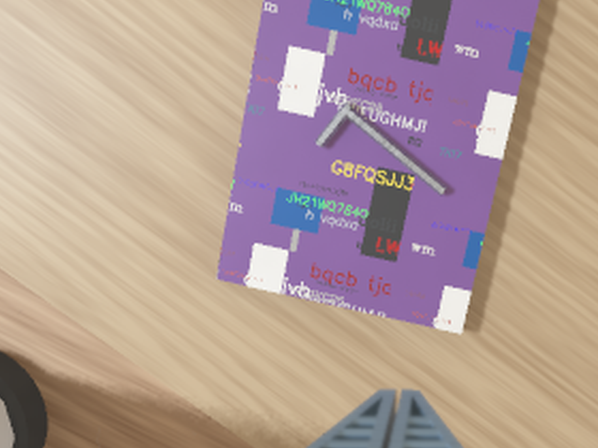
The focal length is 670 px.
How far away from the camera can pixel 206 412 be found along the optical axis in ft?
1.308

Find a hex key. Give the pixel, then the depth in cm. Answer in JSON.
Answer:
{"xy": [381, 141], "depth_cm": 33.9}

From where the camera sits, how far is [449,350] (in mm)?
359

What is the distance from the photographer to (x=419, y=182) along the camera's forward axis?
34.2 cm

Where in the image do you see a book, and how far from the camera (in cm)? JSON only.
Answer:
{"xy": [413, 77], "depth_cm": 33.6}

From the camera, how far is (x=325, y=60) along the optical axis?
346mm

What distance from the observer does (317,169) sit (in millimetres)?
354

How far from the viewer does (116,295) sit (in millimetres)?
402

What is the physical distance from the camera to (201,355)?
39.4 cm
